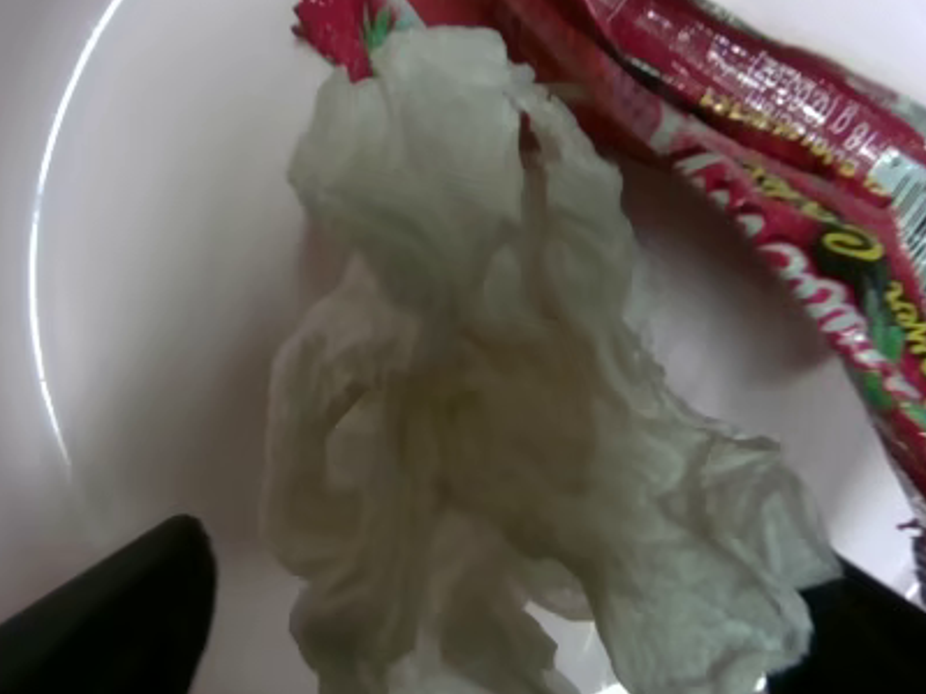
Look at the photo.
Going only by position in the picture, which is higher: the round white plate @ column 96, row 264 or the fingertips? the round white plate @ column 96, row 264
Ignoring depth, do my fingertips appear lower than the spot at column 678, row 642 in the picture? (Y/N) N
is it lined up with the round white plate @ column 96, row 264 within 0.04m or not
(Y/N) N
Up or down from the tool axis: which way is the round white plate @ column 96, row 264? up
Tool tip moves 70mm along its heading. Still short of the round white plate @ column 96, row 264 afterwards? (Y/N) N
